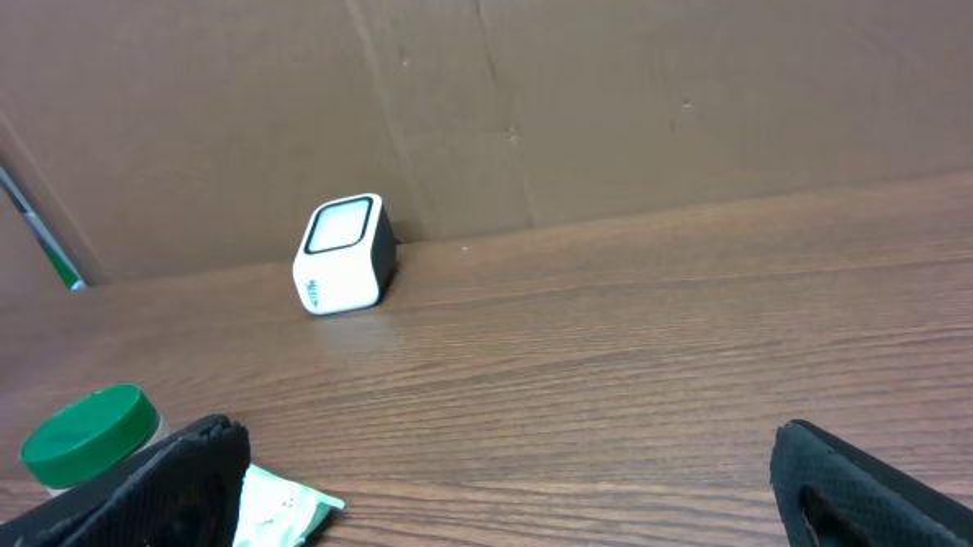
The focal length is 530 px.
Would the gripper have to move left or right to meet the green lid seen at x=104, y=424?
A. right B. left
B. left
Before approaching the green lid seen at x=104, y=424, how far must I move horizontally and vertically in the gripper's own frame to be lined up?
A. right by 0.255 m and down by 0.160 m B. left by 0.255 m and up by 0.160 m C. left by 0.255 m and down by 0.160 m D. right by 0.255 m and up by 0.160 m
C. left by 0.255 m and down by 0.160 m
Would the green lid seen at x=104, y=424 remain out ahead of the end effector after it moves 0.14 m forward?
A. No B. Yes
B. Yes
